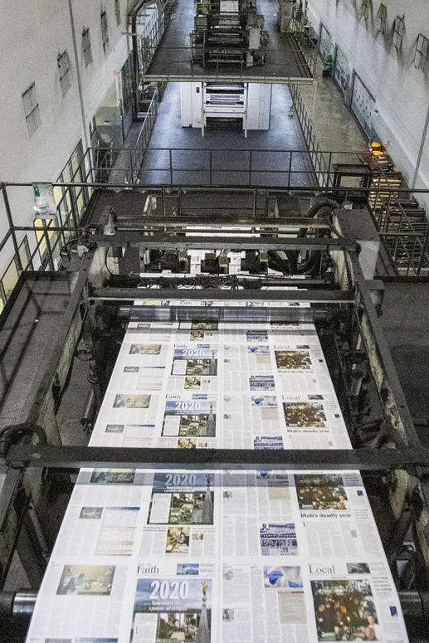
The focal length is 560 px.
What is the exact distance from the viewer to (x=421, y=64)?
9.55m

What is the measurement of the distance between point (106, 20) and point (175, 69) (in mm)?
1933

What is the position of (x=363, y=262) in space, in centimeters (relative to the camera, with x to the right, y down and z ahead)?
(110, -44, 401)

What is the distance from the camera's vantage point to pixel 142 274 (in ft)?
15.0

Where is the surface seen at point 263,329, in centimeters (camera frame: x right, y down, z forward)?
(34, 4, 385)

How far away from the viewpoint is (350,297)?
3.78 metres

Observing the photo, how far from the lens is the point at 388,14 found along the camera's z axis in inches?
455

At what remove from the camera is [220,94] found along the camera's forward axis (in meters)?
14.1

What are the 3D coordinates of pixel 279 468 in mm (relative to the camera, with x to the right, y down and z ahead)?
(298, 653, 2586)

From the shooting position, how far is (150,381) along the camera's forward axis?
343 cm

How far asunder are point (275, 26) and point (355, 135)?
5.19 metres

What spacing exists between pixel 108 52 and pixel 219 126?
4070 millimetres

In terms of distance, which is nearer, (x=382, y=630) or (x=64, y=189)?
(x=382, y=630)

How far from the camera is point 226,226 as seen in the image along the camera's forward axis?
4814mm

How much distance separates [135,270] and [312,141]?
968 centimetres

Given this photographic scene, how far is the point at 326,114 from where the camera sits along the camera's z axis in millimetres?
16263

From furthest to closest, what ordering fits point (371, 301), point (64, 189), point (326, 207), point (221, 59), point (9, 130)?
point (221, 59) → point (64, 189) → point (9, 130) → point (326, 207) → point (371, 301)

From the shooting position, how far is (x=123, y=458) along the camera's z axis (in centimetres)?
262

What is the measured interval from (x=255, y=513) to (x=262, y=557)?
0.22 m

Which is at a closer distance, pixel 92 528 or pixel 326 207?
pixel 92 528

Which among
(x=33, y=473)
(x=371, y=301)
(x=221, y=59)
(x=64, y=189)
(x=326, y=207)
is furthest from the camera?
(x=221, y=59)

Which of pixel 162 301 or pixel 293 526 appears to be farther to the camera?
pixel 162 301

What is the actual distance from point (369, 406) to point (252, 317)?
1.00 metres
